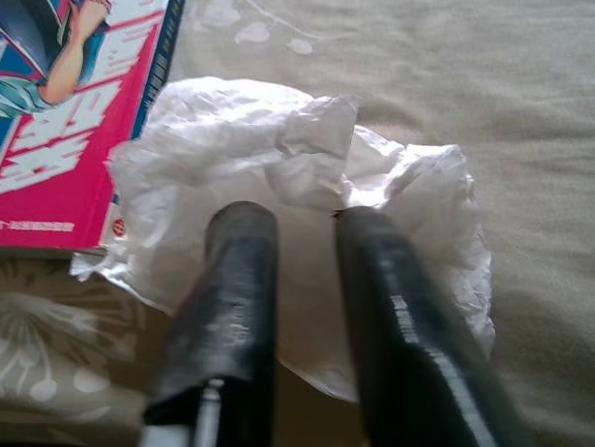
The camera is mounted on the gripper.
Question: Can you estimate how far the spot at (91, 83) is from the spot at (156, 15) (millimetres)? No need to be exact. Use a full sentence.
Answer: The real-world distance between the spot at (156, 15) and the spot at (91, 83) is approximately 43 mm.

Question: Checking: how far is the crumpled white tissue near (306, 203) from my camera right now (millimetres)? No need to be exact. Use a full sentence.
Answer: Looking through the camera, the crumpled white tissue near (306, 203) is about 106 mm away.

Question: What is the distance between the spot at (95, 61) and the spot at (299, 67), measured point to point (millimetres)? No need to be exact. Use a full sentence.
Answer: Between the spot at (95, 61) and the spot at (299, 67), the distance is 87 mm.

